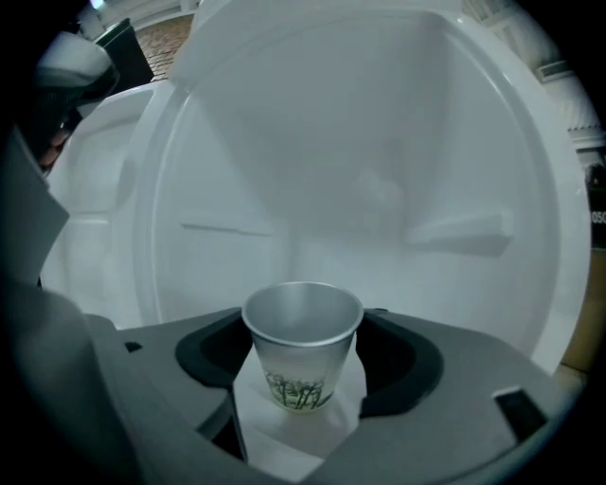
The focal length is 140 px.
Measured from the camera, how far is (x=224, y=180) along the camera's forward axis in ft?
0.997

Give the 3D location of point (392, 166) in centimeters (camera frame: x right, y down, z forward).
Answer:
(23.3, -19.0, 31.3)

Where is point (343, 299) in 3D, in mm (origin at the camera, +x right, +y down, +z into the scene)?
(28, 42, 92)

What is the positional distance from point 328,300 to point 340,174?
0.340 meters

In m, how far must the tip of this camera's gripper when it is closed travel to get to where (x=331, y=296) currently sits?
0.032

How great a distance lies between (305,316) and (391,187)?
1.226 ft

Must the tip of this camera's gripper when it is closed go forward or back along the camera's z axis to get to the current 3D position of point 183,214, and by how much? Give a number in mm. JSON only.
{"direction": "forward", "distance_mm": 136}

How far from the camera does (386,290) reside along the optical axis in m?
0.333

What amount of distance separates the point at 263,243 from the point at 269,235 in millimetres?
29

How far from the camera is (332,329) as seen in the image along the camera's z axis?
0.093 meters

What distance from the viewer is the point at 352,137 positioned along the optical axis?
30.6cm

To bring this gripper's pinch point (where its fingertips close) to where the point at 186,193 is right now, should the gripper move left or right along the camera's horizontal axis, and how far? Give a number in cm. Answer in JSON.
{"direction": "left", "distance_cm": 24.0}

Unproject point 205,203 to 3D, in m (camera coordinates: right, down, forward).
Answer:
(-0.216, -0.080, 0.277)

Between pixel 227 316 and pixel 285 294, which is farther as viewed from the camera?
pixel 285 294

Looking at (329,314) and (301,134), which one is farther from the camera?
(301,134)

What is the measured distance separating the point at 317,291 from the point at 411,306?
0.382 meters

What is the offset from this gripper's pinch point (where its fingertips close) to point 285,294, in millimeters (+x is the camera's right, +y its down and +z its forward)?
(-6, -13, -7)

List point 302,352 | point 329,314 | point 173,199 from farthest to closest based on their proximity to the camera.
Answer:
point 173,199 > point 329,314 > point 302,352

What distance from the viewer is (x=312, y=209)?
1.252 ft

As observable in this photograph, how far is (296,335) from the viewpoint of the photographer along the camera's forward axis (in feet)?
0.327

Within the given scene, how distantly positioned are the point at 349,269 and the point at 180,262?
0.393m

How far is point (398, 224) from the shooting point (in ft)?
1.082

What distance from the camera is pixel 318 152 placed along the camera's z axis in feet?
1.116

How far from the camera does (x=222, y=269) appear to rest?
30.0 centimetres

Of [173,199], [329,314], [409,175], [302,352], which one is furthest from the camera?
[409,175]

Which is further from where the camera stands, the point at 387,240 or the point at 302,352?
the point at 387,240

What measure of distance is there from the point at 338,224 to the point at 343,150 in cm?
19.6
